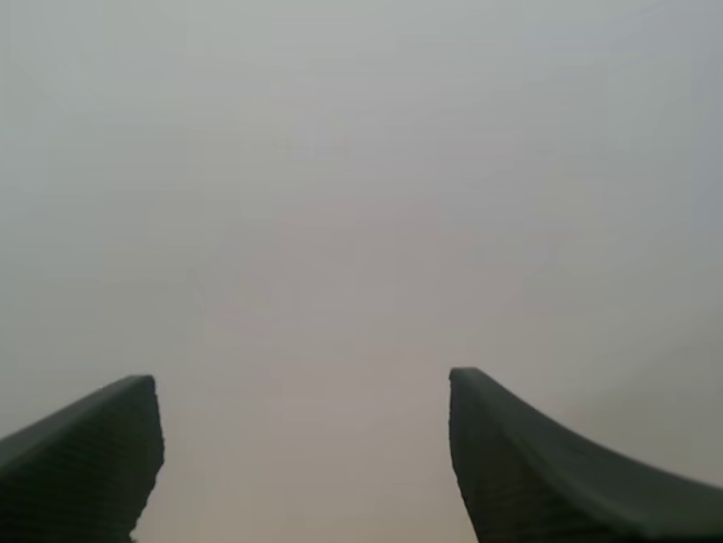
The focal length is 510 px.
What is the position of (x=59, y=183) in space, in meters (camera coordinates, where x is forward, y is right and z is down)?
(0.376, -0.222, -0.065)

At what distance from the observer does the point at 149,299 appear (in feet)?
1.353

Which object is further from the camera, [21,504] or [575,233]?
[575,233]

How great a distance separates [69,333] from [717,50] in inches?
20.67

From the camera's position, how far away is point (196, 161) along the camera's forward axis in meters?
0.367

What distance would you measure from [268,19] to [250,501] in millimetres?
443

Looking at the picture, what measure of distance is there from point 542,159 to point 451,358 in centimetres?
17.5

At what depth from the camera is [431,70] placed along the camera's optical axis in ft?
1.126

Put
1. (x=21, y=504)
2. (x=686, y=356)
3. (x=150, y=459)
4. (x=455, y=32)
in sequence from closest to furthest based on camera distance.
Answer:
(x=21, y=504), (x=150, y=459), (x=455, y=32), (x=686, y=356)

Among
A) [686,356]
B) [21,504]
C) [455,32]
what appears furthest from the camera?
[686,356]

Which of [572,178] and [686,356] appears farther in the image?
[686,356]

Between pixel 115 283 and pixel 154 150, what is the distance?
0.115 m

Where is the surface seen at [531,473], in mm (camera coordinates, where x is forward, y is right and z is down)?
(72, 24, 29)

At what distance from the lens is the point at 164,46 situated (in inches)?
13.37

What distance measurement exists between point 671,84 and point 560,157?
8.3cm

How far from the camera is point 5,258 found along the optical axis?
0.399 metres

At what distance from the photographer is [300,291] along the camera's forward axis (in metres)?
0.407

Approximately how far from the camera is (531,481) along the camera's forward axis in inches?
2.84

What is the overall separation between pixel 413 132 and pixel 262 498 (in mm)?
390

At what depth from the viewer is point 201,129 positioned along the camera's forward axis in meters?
0.359

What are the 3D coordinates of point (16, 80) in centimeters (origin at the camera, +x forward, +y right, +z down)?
(35.0, -23.6, -13.1)

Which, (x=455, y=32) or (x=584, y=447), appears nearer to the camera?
(x=584, y=447)

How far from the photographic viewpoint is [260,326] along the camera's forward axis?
0.422 metres
